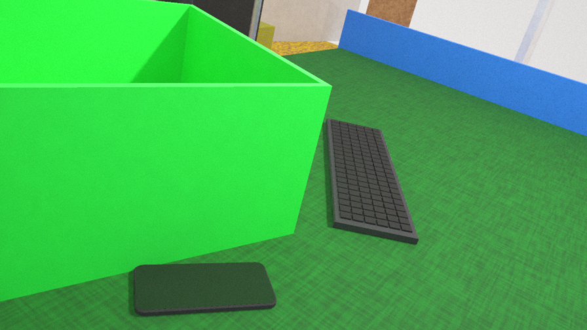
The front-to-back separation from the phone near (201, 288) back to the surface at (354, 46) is 1.336 meters.
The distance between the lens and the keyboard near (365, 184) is 0.833 meters.
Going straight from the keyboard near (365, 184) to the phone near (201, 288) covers 0.389 meters.
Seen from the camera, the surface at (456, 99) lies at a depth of 1.572 meters.
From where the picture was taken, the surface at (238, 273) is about 0.569 meters away.
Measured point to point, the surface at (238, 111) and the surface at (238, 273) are 0.191 meters apart.
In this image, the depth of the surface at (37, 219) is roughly 0.451 meters.
